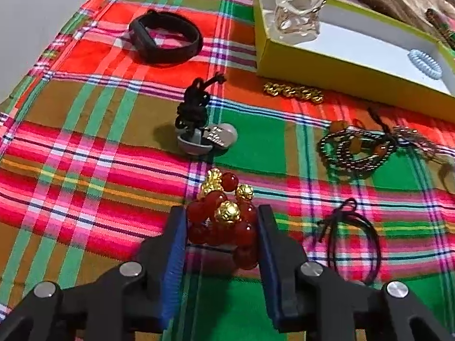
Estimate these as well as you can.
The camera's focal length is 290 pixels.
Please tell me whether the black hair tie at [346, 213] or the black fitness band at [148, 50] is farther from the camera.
the black fitness band
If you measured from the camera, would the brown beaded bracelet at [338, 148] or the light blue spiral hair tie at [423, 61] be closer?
the brown beaded bracelet
